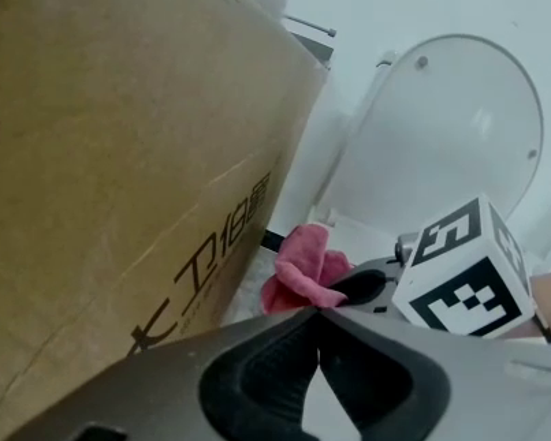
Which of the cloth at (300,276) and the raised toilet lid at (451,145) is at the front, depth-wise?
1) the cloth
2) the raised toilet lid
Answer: 1
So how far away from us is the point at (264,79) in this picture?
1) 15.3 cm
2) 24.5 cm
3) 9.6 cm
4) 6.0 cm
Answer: 1
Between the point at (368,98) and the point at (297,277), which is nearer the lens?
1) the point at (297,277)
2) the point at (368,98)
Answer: 1
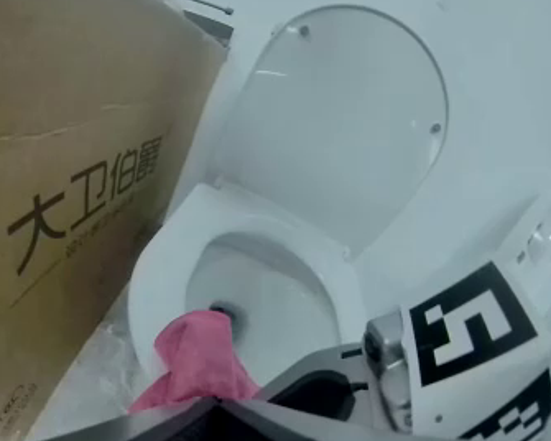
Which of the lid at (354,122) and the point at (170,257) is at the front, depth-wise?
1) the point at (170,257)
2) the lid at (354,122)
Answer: 1
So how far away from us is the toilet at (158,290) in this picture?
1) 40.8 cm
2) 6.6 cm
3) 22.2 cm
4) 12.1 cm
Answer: 3
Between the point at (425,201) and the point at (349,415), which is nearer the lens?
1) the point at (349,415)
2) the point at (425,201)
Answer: 1
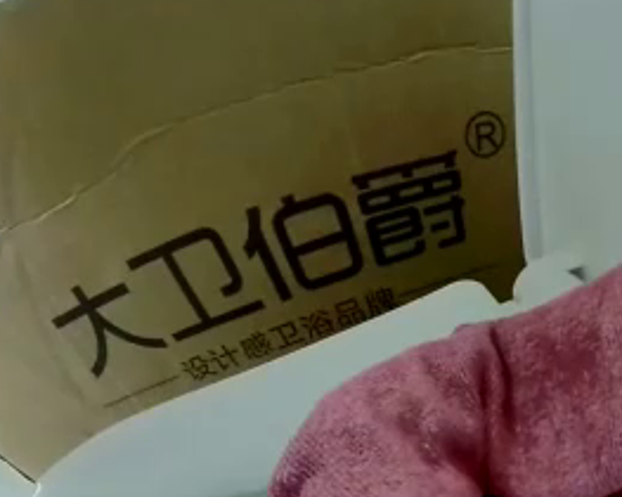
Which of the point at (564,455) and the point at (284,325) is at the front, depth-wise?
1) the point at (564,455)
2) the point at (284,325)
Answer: 1
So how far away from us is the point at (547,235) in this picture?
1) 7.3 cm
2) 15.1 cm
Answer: 2
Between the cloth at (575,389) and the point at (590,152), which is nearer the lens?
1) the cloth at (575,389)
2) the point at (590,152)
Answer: 1
